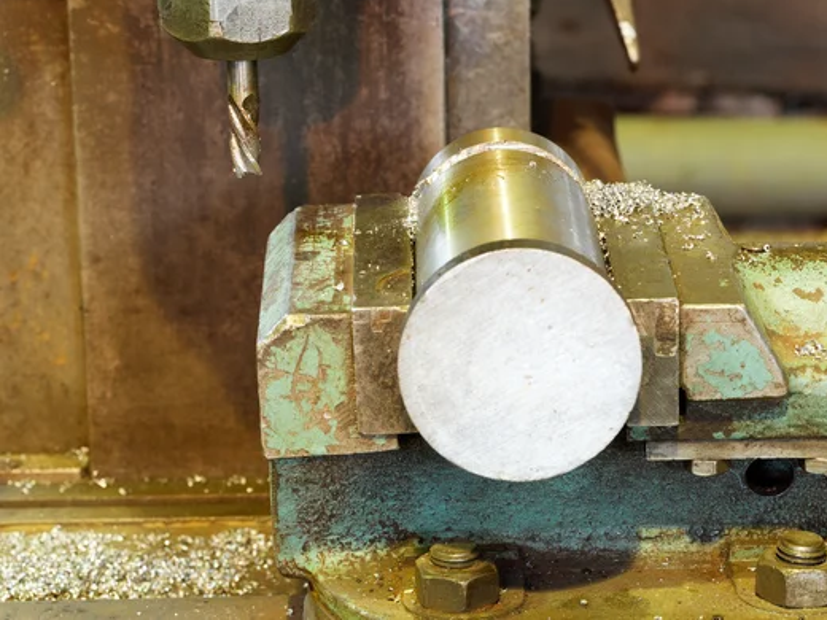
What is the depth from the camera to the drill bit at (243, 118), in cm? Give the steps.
Edges: (241, 61), (246, 175)
Physical size across the view ~ 4.4 cm
Size in the image = sqrt((246 - 241)**2 + (175 - 61)**2) = 114 px
Focal length ~ 2680 px
Distance from the camera = focal length * physical size / size in the image = 2680 * 4.4 / 114 = 103.4 cm
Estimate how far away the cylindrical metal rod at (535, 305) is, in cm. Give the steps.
Edges: (515, 128), (515, 481)
Physical size across the view ~ 11.4 cm
Size in the image = 481 - 128 = 353 px
Distance from the camera = focal length * physical size / size in the image = 2680 * 11.4 / 353 = 86.5 cm
